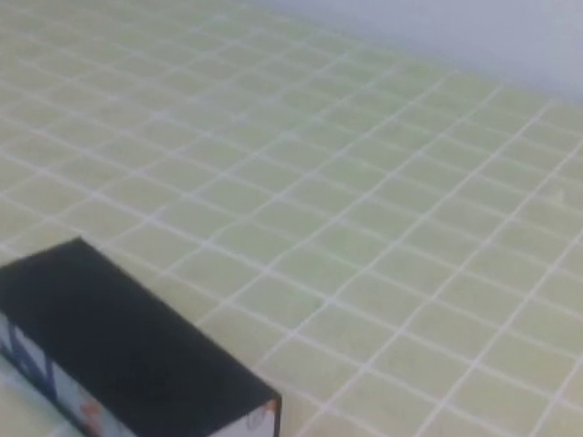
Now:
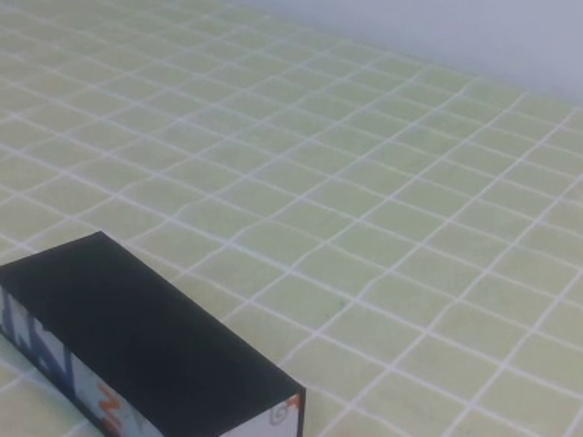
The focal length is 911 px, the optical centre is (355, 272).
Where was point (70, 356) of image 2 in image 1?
[50, 363]
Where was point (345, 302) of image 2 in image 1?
[321, 302]
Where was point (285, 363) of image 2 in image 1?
[261, 365]
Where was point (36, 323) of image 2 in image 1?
[17, 329]
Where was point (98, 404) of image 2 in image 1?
[79, 408]
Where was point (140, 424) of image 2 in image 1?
[121, 429]
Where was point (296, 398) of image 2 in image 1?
[272, 403]
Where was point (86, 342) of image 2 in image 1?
[67, 348]
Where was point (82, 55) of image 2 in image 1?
[59, 47]
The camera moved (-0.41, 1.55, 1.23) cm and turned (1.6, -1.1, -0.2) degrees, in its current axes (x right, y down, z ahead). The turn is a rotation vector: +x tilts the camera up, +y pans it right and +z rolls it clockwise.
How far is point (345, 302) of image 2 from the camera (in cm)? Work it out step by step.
Match in image 1: (321, 302)
Lens distortion: small
With the camera's turn undone = (321, 302) rotated by (-1.6, 1.1, 0.2) degrees = (338, 327)
Shift in y = 327 - 302 = 25 px
Pixels from centre = 327 - 272 = 55 px
Depth = (focal length * move down - pixels from centre * move ahead) / shift = (911 * 1.55 - 55 * 1.23) / 25 = (1412.05 - 67.65) / 25 = 1344.4 / 25 = 53.8 cm
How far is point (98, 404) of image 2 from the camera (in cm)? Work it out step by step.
Match in image 1: (79, 408)
Lens distortion: small
With the camera's turn undone = (79, 408) rotated by (-1.6, 1.1, 0.2) degrees = (96, 432)
Shift in y = 432 - 404 = 28 px
Pixels from centre = 432 - 272 = 160 px
Depth = (focal length * move down - pixels from centre * move ahead) / shift = (911 * 1.55 - 160 * 1.23) / 28 = (1412.05 - 196.8) / 28 = 1215.25 / 28 = 43.4 cm
